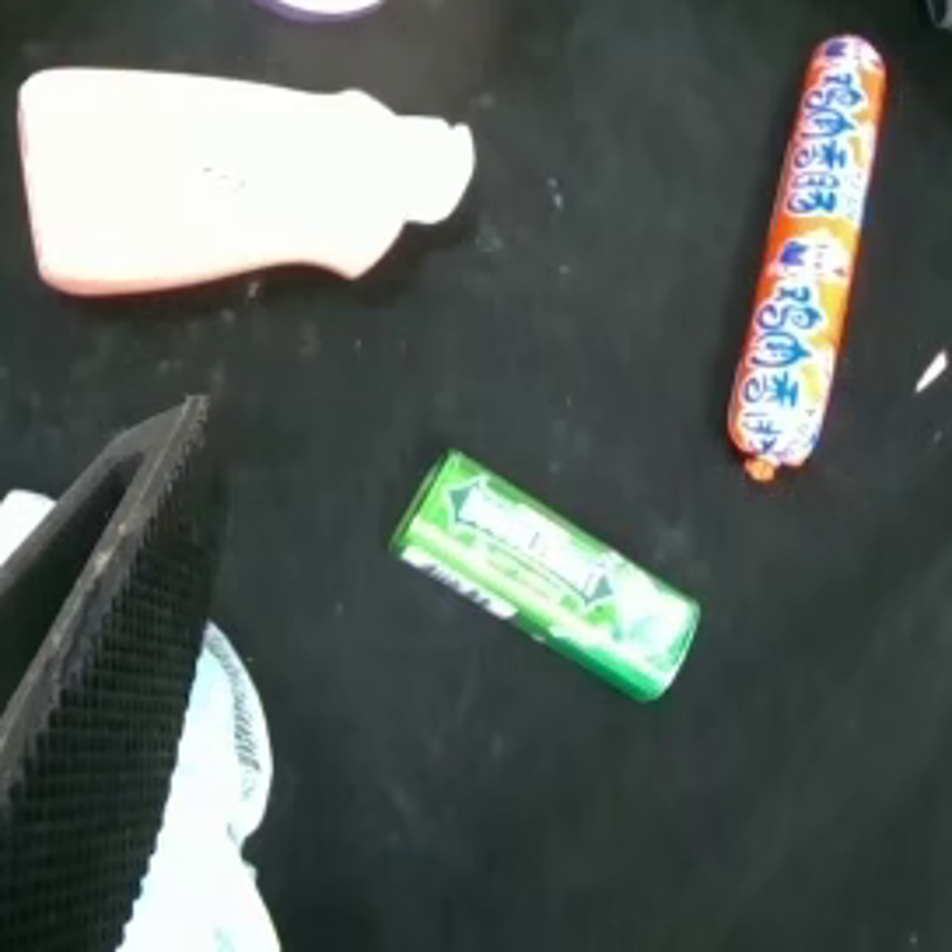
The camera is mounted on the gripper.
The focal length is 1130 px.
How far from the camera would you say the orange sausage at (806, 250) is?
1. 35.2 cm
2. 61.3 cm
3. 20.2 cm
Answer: 1.
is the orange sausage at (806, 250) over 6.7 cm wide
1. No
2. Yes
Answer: 1.
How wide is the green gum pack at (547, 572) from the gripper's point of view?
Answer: 2.8 cm
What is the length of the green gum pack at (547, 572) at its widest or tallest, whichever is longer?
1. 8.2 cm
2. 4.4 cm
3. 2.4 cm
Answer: 1.
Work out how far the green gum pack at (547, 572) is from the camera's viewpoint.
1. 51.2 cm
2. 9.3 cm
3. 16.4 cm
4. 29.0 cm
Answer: 4.
